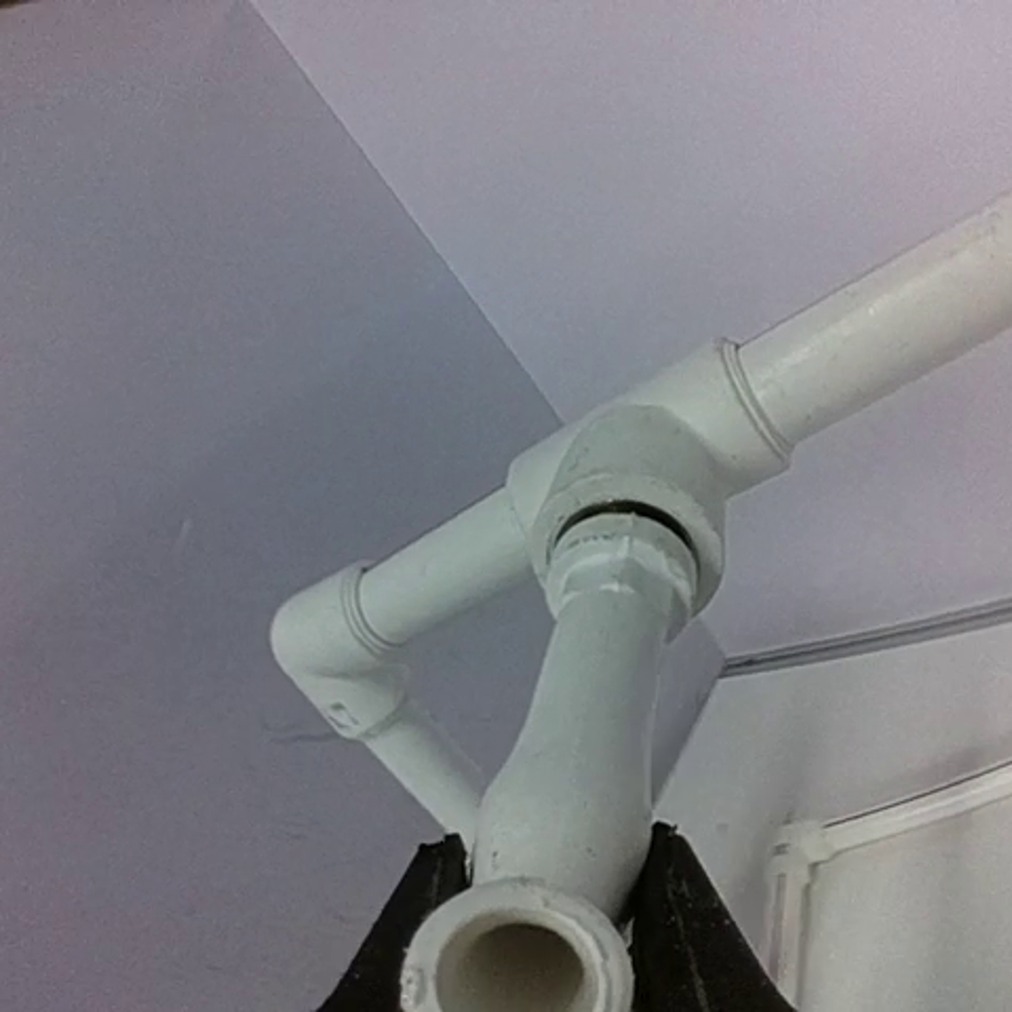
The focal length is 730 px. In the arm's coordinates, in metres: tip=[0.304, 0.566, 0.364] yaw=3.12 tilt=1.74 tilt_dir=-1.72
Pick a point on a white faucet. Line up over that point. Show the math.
White faucet: at (591, 719)
Going straight down, the gripper lands: below the image
Gap right in the image ≈ 0.017 m
Gap up in the image ≈ 0.005 m
Image right, in the arm's axes = (cos(yaw), sin(yaw)) = (cos(3.12), sin(3.12)) = (-1.000, 0.022)
Image up, in the arm's axes = (-sin(yaw), cos(yaw)) = (-0.022, -1.000)
Move = gap right × image right + gap up × image up = 0.017 × (-1.000, 0.022) + 0.005 × (-0.022, -1.000) = (-0.017, -0.005) m
New position = tip + move = (0.304, 0.566) + (-0.017, -0.005) = (0.287, 0.561) m
Distance to move = √((-0.017)² + (-0.005)²) = 0.018 m
Lined up to begin with (within 0.02 m)? 0.018 < 0.02, so yes
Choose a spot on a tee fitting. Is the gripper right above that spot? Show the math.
Tee fitting: at (625, 452)
Going straight down, the gripper lands: below the image
Gap right in the image ≈ 0.040 m
Gap up in the image ≈ 0.059 m
Image right, in the arm's axes = (cos(yaw), sin(yaw)) = (cos(3.12), sin(3.12)) = (-1.000, 0.022)
Image up, in the arm's axes = (-sin(yaw), cos(yaw)) = (-0.022, -1.000)
Move = gap right × image right + gap up × image up = 0.040 × (-1.000, 0.022) + 0.059 × (-0.022, -1.000) = (-0.041, -0.058) m
New position = tip + move = (0.304, 0.566) + (-0.041, -0.058) = (0.263, 0.508) m
Distance to move = √((-0.041)² + (-0.058)²) = 0.071 m
Lined up (within 0.02 m)? 0.071 ≥ 0.02, so no
